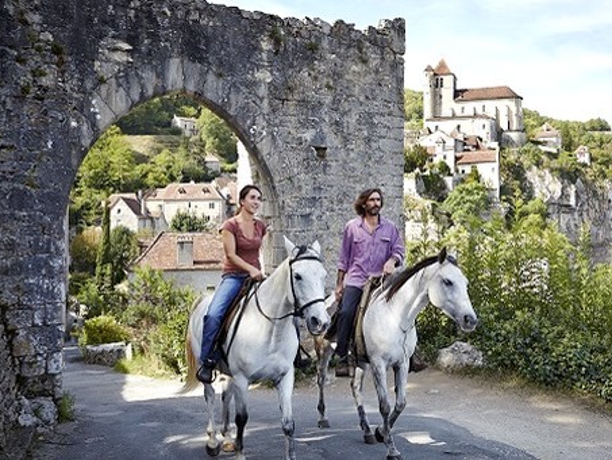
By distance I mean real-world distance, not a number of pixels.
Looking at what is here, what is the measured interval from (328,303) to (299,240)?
167cm

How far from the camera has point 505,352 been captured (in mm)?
9495

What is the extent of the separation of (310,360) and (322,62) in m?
5.17

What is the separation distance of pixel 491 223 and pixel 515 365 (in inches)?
120

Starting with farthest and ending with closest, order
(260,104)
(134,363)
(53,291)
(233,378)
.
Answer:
(134,363)
(260,104)
(53,291)
(233,378)

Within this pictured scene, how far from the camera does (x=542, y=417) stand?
7.79 metres

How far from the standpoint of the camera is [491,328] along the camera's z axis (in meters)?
9.99

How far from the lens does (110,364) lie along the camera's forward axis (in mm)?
17834

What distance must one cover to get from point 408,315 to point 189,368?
6.80ft

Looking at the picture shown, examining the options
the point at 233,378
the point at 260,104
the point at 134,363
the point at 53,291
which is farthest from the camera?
the point at 134,363

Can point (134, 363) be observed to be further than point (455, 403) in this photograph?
Yes

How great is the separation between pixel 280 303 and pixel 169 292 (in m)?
11.7

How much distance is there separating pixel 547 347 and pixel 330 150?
3.99 metres

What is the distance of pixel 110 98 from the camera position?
26.7 feet

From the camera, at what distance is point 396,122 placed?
35.0 feet

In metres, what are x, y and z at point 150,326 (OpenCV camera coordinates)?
(-3.86, 2.41, 17.76)

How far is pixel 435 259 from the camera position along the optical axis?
226 inches

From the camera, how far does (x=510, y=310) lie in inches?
407

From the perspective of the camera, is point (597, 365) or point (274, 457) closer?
point (274, 457)

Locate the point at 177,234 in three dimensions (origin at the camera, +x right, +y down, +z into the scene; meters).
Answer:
(-6.97, 0.26, 38.76)

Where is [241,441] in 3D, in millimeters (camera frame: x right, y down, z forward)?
(-492, 1616, 5406)

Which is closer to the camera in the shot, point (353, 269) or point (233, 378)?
point (233, 378)

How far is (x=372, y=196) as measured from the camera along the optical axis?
21.4ft
